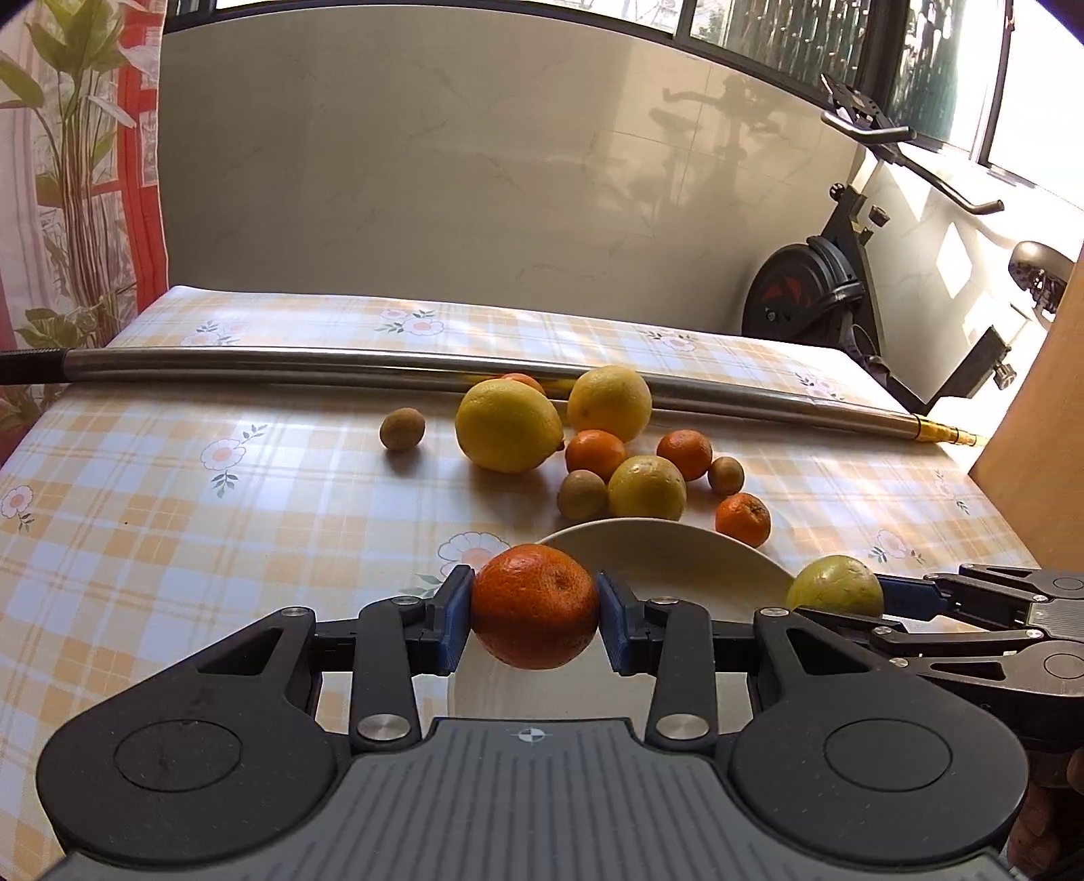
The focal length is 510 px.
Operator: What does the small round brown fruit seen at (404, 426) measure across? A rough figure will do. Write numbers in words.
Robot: Three centimetres
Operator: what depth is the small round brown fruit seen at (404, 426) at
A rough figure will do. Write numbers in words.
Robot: Thirty centimetres
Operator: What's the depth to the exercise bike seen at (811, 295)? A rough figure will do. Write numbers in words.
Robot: One hundred seventeen centimetres
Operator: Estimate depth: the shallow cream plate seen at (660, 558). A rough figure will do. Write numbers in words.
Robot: Twenty-six centimetres
